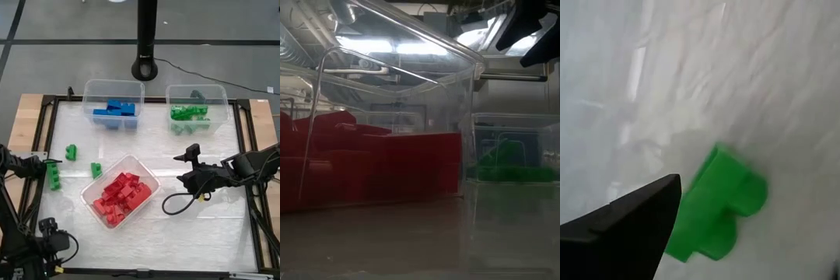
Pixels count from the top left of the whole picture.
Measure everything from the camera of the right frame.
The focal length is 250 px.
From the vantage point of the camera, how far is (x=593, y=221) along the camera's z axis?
70mm

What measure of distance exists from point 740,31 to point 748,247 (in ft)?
0.465

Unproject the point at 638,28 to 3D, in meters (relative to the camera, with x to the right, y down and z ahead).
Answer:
(-0.037, -0.069, 0.164)

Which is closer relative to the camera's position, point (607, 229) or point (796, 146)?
point (607, 229)

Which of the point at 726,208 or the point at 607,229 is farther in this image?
the point at 726,208

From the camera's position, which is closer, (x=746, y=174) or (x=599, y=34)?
(x=746, y=174)

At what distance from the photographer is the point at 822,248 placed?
0.526 feet

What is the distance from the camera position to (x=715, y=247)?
6.08 inches

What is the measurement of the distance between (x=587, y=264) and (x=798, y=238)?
14.4 cm

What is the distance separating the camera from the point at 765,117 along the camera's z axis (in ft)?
0.516

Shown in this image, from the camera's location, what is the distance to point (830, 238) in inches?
6.25

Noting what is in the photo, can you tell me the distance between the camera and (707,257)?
0.158m

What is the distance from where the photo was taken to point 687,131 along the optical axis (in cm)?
16.6

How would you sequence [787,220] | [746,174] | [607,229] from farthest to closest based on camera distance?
1. [787,220]
2. [746,174]
3. [607,229]

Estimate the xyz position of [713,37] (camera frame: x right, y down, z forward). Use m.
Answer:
(0.009, -0.063, 0.157)

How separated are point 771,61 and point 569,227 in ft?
0.444

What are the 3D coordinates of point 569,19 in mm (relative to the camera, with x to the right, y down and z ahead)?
(-79, -74, 169)

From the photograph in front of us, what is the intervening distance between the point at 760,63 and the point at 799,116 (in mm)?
42

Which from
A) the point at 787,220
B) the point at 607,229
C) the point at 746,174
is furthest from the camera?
the point at 787,220

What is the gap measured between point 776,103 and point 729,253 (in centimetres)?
10.6

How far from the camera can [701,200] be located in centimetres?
14.0

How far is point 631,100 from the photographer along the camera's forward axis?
0.169m

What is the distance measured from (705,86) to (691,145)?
0.127 feet
